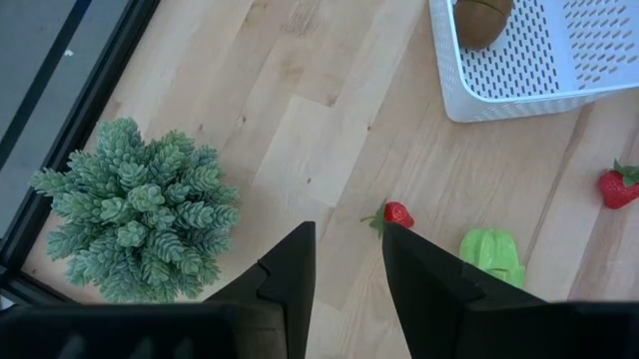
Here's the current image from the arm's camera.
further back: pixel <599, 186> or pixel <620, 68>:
pixel <599, 186>
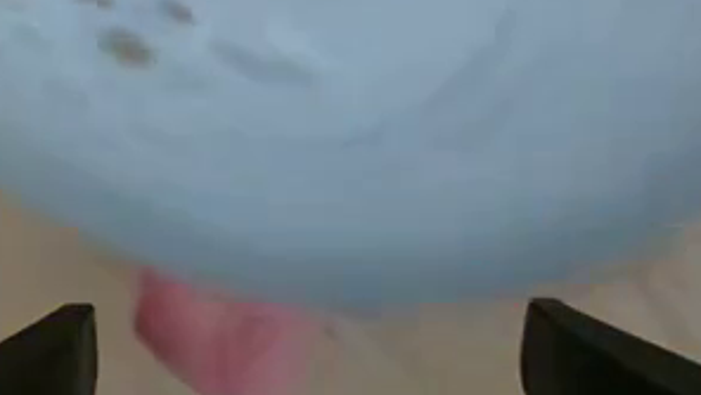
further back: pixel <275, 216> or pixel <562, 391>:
pixel <275, 216>
